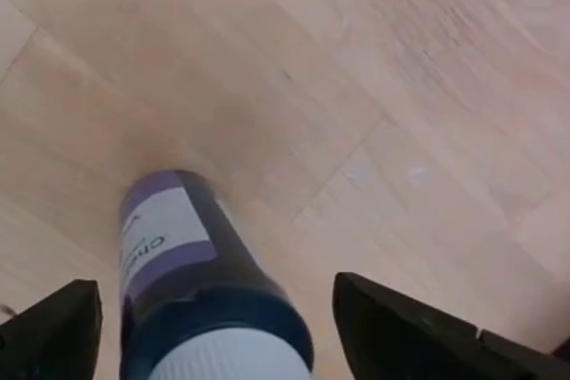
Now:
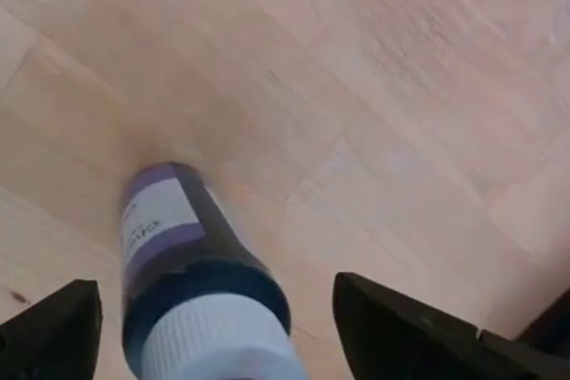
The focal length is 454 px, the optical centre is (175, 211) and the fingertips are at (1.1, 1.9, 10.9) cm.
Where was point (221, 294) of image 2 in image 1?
[236, 329]
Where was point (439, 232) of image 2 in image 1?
[460, 250]
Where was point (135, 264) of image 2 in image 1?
[137, 285]
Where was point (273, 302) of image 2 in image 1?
[295, 335]
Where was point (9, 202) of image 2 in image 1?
[0, 209]
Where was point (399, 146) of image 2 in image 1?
[421, 158]
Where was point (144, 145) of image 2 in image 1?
[148, 149]
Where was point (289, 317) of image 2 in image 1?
[311, 350]
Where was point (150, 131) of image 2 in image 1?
[154, 134]
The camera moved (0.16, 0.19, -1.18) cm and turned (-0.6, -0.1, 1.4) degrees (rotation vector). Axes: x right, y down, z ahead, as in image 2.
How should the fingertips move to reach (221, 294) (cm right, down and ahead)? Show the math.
Match in image 1: (236, 329)
Lens distortion: small
Without the rotation = (236, 329) rotated by (0.6, 0.1, -1.4) degrees = (239, 322)
Disparity in y = 322 − 294 = 28 px
Pixels from centre = 322 − 211 = 111 px
Depth = (focal length × move down − pixels from centre × move ahead) ÷ disparity = (454 × 0.19 − 111 × (-1.18)) ÷ 28 = (86.26 − (-130.98)) ÷ 28 = 217.24 ÷ 28 = 7.8 cm
Right of the camera = (x − centre x) × depth ÷ focal length = (221 − 175) × 7.8 ÷ 454 = 0.8 cm
Down from the camera = (y − centre y) × depth ÷ focal length = (294 − 211) × 7.8 ÷ 454 = 1.4 cm
Offset = (right, down, depth) − fingertips = (0.8, 1.4, 7.8) − (1.1, 1.9, 10.9) = (-0.3, -0.5, -3.1) cm
Between the fingers? maybe
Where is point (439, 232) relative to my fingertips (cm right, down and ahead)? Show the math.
Match in image 1: (460, 250)
Lens distortion: small
Without the rotation = (460, 250) rotated by (0.6, 0.1, -1.4) degrees = (462, 238)
Disparity in x = 462 − 439 = 23 px
Pixels from centre = 462 − 175 = 287 px
Depth = (focal length × move right − pixels from centre × move ahead) ÷ disparity = (454 × 0.16 − 287 × (-1.18)) ÷ 23 = (72.64 − (-338.66)) ÷ 23 = 411.3 ÷ 23 = 17.9 cm
Right of the camera = (x − centre x) × depth ÷ focal length = (439 − 175) × 17.9 ÷ 454 = 10.4 cm
Down from the camera = (y − centre y) × depth ÷ focal length = (232 − 211) × 17.9 ÷ 454 = 0.8 cm
Offset = (right, down, depth) − fingertips = (10.4, 0.8, 17.9) − (1.1, 1.9, 10.9) = (9.3, -1.1, 7.0) cm
Between the fingers? no
